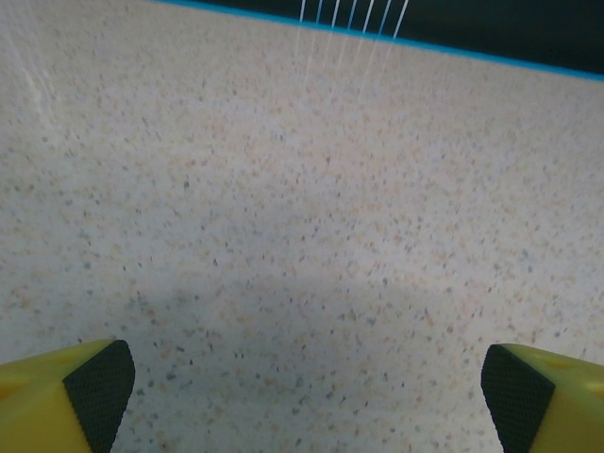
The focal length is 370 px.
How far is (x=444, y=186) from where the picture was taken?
25.5 cm

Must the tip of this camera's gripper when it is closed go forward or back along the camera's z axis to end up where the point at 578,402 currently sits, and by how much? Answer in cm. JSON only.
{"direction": "back", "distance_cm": 3.0}

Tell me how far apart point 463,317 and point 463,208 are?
8.4 cm

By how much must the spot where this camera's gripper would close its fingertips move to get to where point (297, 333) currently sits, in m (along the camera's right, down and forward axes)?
(-0.003, 0.016, 0.078)

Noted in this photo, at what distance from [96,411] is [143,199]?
145 millimetres

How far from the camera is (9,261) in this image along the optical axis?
17.1 cm

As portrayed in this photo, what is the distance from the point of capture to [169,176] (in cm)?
22.0

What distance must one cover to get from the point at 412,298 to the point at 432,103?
0.206 m

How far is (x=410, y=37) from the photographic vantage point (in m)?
0.419

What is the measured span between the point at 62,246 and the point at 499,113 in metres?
0.354

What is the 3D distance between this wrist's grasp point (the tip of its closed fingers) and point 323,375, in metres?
0.075

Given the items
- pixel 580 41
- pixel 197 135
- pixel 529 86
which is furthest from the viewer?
pixel 580 41

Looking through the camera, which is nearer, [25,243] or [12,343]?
[12,343]

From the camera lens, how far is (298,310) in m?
0.179

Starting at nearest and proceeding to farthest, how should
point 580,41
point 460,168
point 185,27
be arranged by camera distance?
point 460,168 < point 185,27 < point 580,41

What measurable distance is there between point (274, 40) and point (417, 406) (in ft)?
1.089

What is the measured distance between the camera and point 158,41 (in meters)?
0.316

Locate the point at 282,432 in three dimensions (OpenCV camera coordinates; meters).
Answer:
(-0.008, 0.082, 0.144)

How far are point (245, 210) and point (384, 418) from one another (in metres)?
0.127

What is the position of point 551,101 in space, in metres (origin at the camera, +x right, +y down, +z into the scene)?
(0.251, -0.125, 0.365)

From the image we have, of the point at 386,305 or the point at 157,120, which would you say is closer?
the point at 386,305

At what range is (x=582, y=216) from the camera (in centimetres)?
25.9

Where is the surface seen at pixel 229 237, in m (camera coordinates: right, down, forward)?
(-0.039, 0.006, 0.199)

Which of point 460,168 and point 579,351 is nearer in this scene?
point 579,351

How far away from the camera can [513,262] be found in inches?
8.68

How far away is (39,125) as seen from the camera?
23.0cm

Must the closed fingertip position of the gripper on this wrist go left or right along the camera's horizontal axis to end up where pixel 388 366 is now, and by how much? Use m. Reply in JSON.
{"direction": "right", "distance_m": 0.038}
